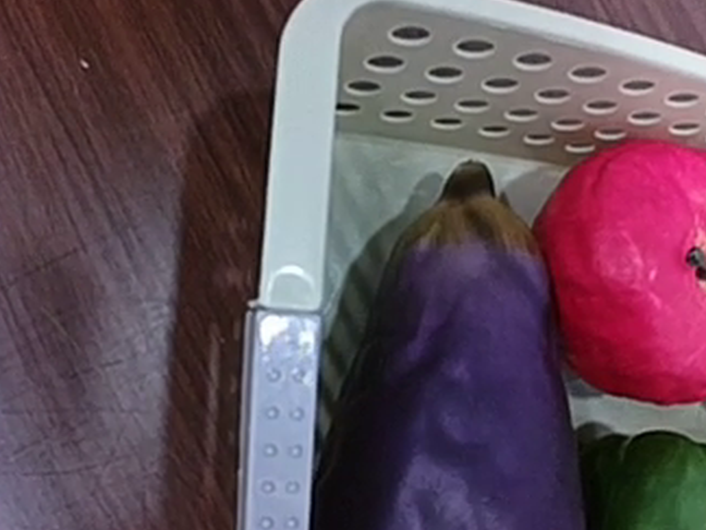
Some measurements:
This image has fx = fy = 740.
Range to the spot at pixel [467, 515]? Report lengths in m.
0.146

Need depth of the spot at pixel [530, 408] from the camera. Report lengths in m.
0.158

Using depth, how far is the spot at pixel [530, 408] from the spot at pixel [467, 515]? Report lengths in m.
0.028

Distance of the spot at pixel [72, 310] from the lens? Report lengths in m.
0.190

Estimate how far from the lens the spot at pixel [51, 400] is. Report lengths in m.
0.186

